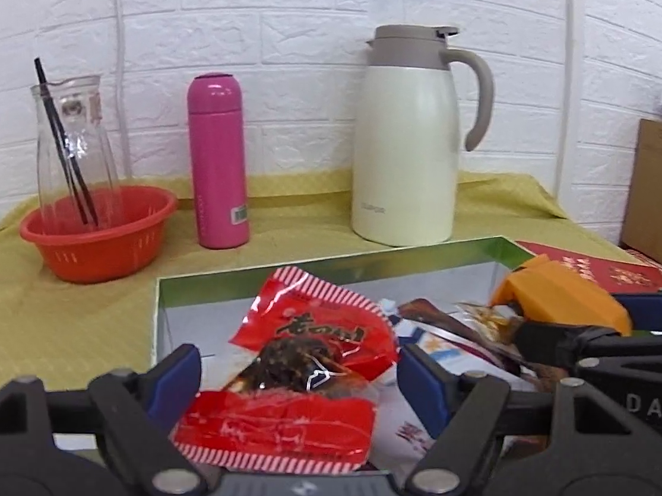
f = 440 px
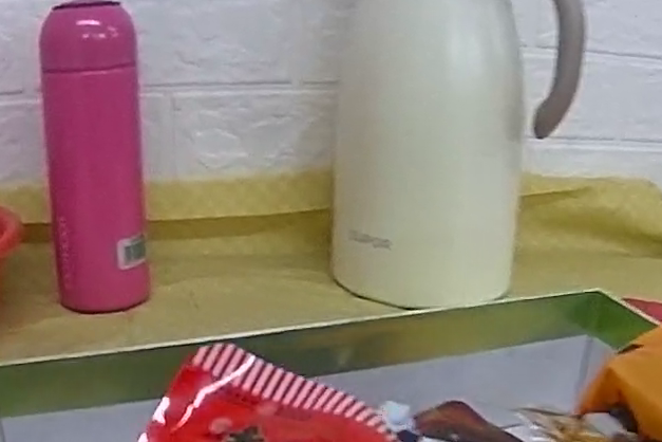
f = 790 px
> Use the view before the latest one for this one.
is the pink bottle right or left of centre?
left
